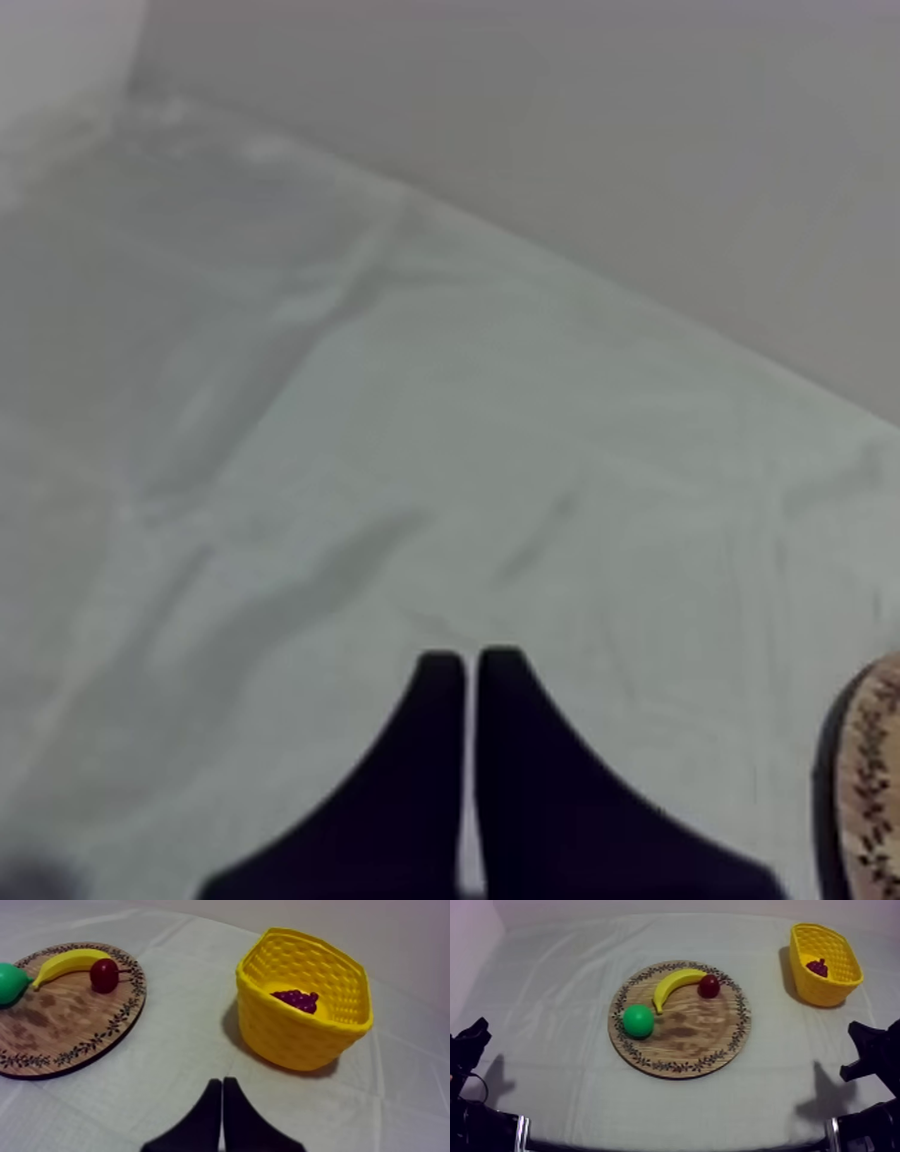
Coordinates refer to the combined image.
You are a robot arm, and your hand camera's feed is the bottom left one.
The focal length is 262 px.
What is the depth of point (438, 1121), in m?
0.323
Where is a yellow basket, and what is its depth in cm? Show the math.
Location: (288, 1044)
Opposite edges: (241, 959), (354, 1043)
Size in the image = √((354 − 241)² + (1043 − 959)²) = 141 px
Physical size ≈ 16.7 cm
Distance = focal length × physical size / size in the image = 262 × 16.7 / 141 = 31.0 cm
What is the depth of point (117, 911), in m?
0.566
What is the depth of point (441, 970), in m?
0.538
